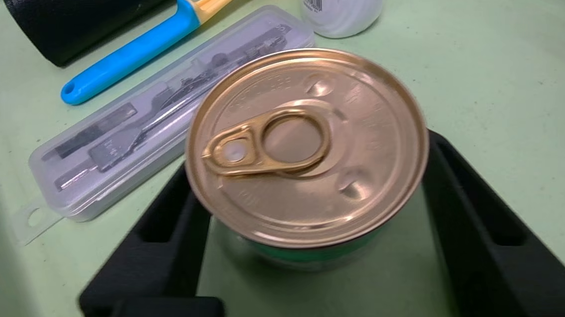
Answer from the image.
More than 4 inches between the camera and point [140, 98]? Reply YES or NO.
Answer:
YES.
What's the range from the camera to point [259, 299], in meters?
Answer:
Around 0.108 meters.
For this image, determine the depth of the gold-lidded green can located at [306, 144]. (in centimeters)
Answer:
Around 9.4 centimeters.
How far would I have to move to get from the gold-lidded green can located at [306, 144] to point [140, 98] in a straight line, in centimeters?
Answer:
Around 9.1 centimeters.
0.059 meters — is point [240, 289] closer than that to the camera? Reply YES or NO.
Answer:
NO.
